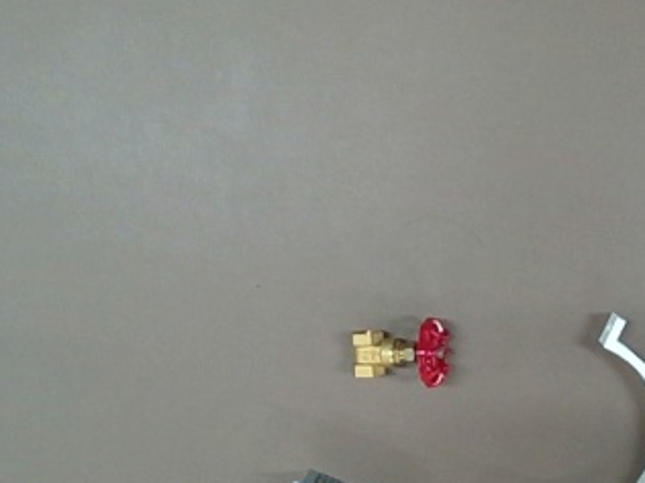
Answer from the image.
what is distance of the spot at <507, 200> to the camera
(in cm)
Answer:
Roughly 60.2 cm from the viewpoint.
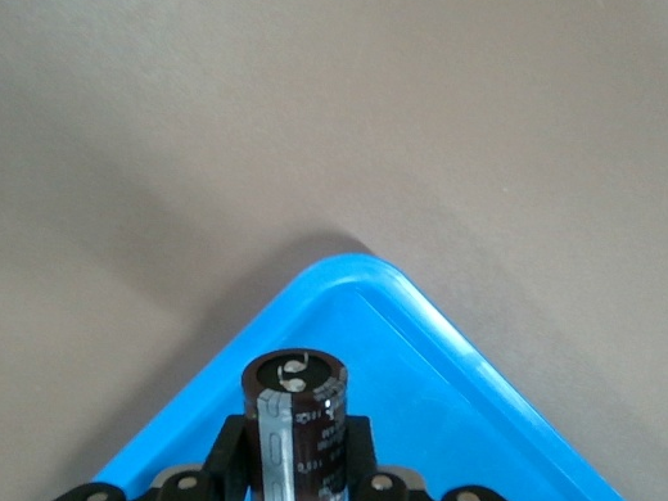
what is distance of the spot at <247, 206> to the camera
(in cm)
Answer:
Roughly 25.6 cm from the viewpoint.
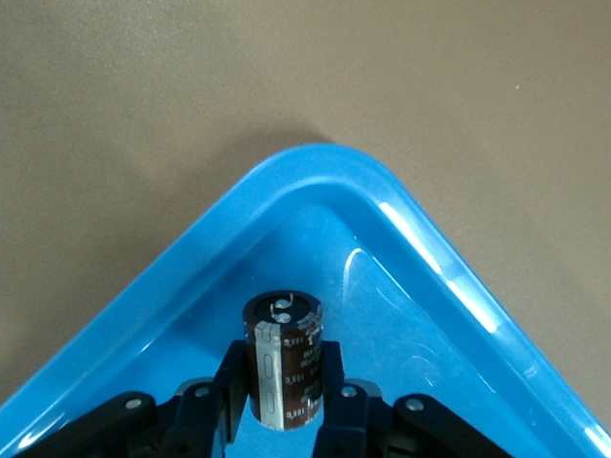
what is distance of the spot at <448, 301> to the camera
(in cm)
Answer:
Roughly 14.7 cm from the viewpoint.
